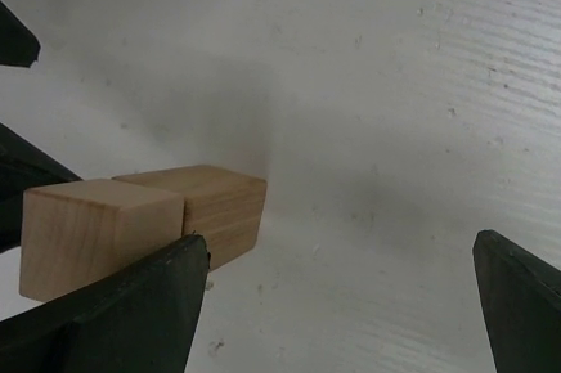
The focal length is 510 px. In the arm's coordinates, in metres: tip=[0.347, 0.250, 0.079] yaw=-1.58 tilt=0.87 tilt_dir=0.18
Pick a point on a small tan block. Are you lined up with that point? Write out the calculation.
Small tan block: at (90, 228)
Going straight down, the gripper lands at: (374, 221)
Gap right in the image ≈ -0.054 m
Gap up in the image ≈ 0.009 m
Image right, in the arm's axes = (cos(yaw), sin(yaw)) = (cos(-1.58), sin(-1.58)) = (-0.009, -1.000)
Image up, in the arm's axes = (-sin(yaw), cos(yaw)) = (1.000, -0.009)
Move = gap right · image right + gap up · image up = -0.054 · (-0.009, -1.000) + 0.009 · (1.000, -0.009) = (0.009, 0.054) m
New position = tip + move = (0.347, 0.250) + (0.009, 0.054) = (0.356, 0.304) m
Length of the move = √(0.009² + 0.054²) = 0.055 m
Lined up (within 0.02 m)? 0.055 ≥ 0.02, so no
